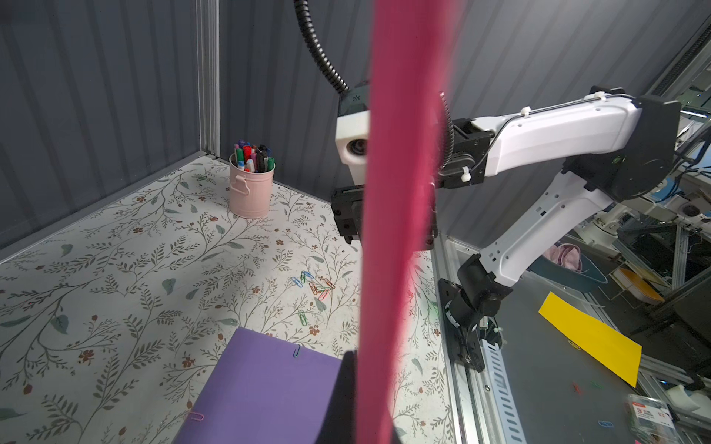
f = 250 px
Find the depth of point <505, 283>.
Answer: Depth: 18.0 in.
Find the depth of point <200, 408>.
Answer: Depth: 12.1 in.
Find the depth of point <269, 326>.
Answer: Depth: 16.2 in.
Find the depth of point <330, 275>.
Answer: Depth: 20.9 in.
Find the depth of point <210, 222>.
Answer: Depth: 21.1 in.
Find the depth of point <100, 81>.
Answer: Depth: 17.4 in.
